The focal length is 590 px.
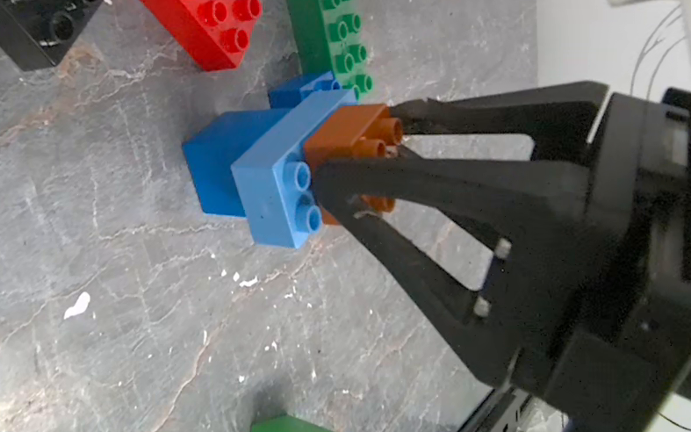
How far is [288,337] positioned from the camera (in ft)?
1.04

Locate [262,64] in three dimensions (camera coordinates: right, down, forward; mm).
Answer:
(-41, -69, 283)

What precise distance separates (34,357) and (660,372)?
0.17m

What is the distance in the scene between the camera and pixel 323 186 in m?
0.21

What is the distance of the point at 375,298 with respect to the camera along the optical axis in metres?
0.40

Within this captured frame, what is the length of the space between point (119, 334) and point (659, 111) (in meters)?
0.19

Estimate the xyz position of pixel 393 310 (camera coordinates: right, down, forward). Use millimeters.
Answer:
(26, 57, 425)

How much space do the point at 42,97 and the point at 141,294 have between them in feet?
0.27

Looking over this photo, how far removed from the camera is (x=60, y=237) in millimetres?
188

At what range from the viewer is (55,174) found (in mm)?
184

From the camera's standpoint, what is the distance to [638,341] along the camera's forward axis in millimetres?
158

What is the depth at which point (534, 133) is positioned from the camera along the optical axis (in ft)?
0.71

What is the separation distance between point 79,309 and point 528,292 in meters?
0.14

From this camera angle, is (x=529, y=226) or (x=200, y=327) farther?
(x=200, y=327)

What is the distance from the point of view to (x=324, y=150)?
207 mm

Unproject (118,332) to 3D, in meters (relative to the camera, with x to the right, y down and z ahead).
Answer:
(-0.086, 0.041, 0.214)

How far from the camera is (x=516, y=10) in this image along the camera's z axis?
657 millimetres

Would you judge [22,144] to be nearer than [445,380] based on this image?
Yes

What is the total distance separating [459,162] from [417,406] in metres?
0.31

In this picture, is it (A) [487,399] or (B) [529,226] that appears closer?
(B) [529,226]

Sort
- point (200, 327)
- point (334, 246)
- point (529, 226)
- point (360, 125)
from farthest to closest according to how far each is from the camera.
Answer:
point (334, 246) → point (200, 327) → point (360, 125) → point (529, 226)

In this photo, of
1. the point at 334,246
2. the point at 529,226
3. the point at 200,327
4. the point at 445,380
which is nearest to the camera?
the point at 529,226

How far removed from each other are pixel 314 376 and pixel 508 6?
0.44 metres
